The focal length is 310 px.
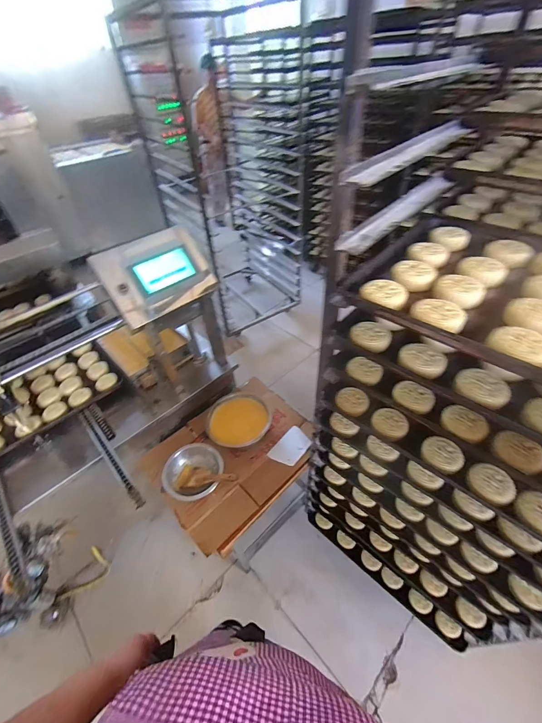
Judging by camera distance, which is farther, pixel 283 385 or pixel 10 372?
pixel 283 385

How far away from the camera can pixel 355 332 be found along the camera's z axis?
590 millimetres

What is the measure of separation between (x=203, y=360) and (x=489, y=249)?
995mm

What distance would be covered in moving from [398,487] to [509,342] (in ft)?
1.636

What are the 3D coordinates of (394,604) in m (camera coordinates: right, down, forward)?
(0.476, 0.936, 1.201)

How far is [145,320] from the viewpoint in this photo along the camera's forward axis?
0.923m

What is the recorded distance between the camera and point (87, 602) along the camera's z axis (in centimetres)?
124.4

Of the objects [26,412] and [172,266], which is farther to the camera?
[172,266]

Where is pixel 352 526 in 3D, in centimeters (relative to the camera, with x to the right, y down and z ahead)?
(27.6, 56.1, 105.9)

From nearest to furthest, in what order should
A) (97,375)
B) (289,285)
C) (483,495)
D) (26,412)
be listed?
1. (483,495)
2. (26,412)
3. (97,375)
4. (289,285)

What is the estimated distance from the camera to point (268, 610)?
3.937ft

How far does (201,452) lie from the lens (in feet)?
3.424

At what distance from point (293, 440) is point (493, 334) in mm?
759

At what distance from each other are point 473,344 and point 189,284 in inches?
32.43

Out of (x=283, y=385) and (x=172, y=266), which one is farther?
(x=283, y=385)

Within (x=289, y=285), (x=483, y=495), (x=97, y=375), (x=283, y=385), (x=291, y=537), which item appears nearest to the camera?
(x=483, y=495)

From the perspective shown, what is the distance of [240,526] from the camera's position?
0.927m

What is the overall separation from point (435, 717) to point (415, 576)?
0.454 m

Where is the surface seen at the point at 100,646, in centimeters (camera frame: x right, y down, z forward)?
(-64.3, 107.5, 117.0)

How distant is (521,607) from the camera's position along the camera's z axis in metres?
0.684

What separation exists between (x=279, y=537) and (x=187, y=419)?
2.140ft

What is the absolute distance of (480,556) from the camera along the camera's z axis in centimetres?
71.5

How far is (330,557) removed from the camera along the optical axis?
4.193 ft
